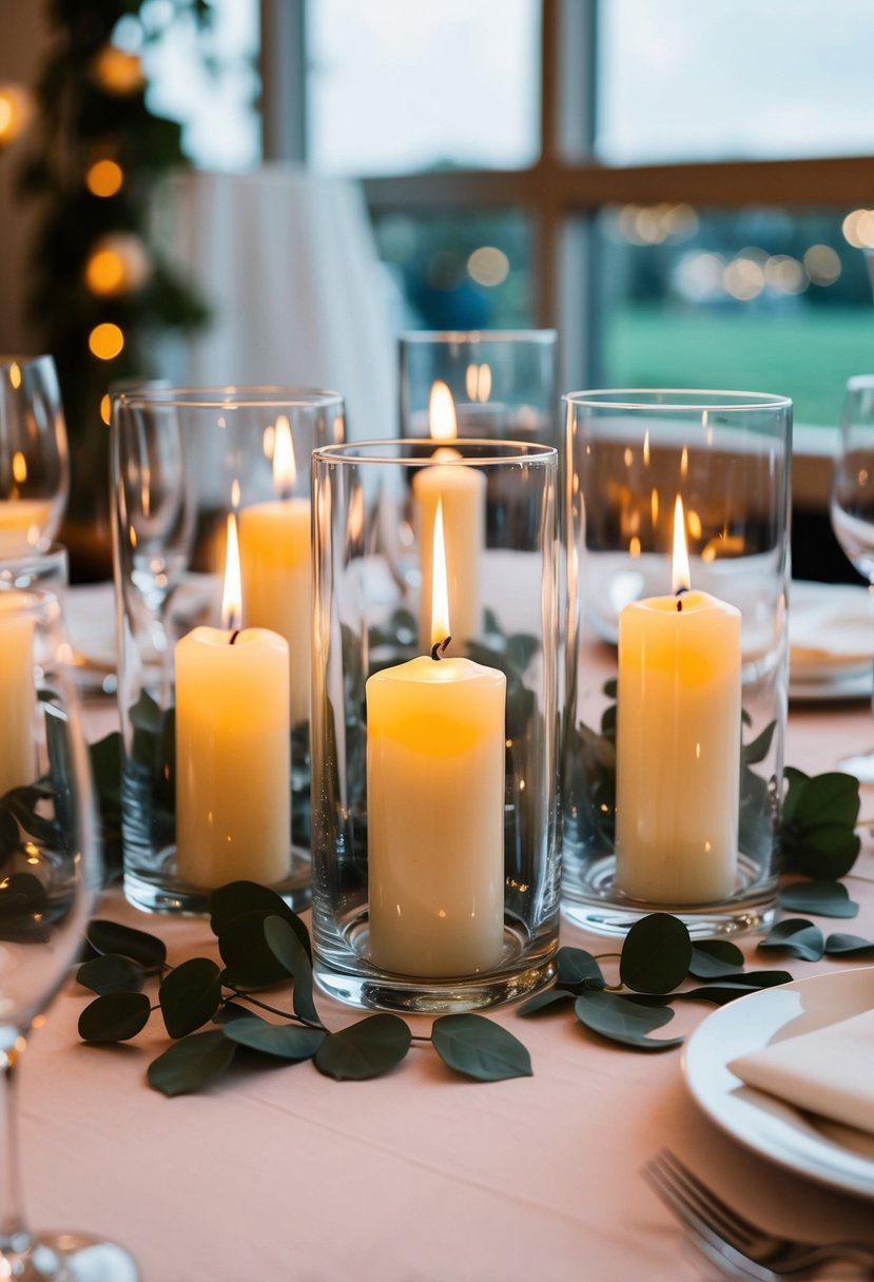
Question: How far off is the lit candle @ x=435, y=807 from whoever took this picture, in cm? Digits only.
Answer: 78.9

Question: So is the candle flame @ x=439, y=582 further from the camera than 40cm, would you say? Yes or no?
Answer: Yes

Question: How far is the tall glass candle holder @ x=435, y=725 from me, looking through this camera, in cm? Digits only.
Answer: 78.4

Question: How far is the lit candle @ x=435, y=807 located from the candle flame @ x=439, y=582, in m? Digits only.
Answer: 0.077

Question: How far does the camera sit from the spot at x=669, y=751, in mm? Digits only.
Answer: 868

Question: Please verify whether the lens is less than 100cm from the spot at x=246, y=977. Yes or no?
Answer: Yes

